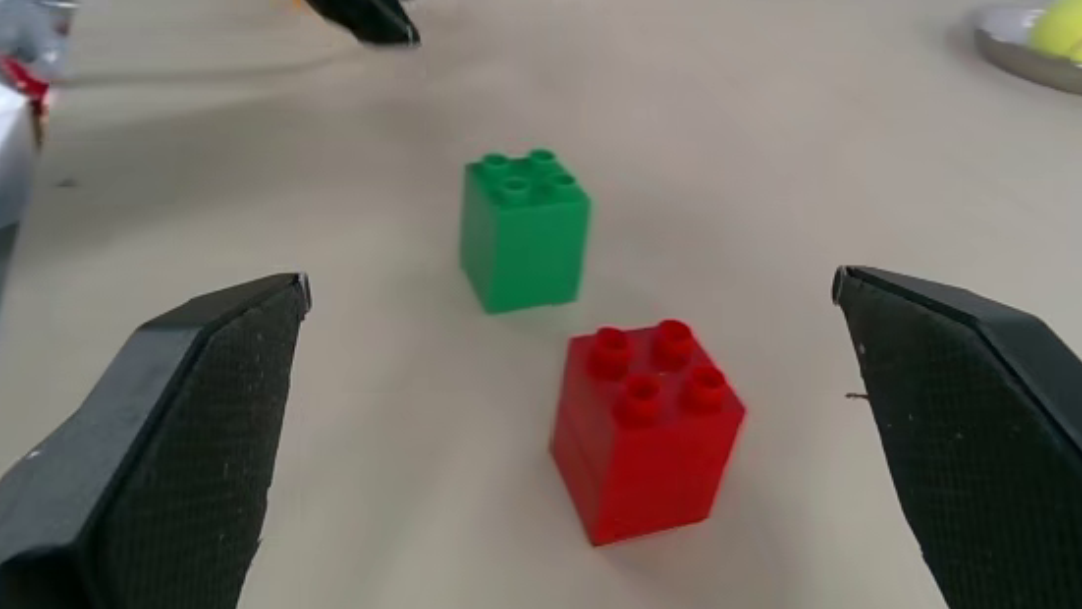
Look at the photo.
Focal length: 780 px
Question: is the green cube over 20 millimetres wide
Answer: Yes.

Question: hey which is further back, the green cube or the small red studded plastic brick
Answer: The green cube.

